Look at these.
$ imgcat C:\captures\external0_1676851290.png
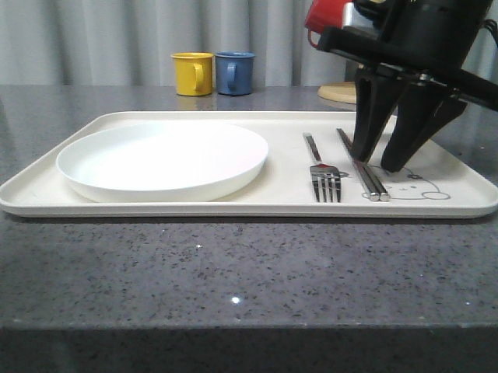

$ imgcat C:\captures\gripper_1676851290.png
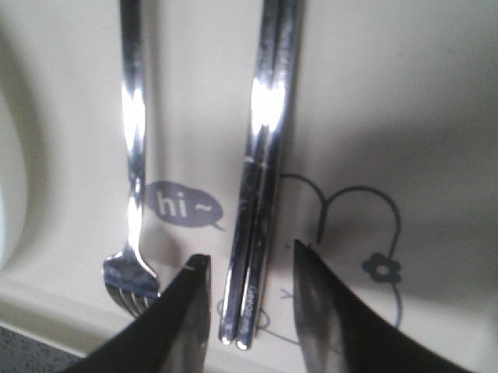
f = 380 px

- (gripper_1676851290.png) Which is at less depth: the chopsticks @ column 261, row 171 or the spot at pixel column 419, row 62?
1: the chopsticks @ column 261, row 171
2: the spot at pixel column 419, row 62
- 2
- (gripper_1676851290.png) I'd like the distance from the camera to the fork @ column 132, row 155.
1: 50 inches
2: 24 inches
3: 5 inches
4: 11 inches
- 3
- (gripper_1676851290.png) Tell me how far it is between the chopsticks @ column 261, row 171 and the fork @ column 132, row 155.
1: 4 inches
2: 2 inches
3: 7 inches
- 2
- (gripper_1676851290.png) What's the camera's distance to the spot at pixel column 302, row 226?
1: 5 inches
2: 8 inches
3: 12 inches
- 1
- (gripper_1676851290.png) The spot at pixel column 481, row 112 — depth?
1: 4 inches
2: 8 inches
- 1
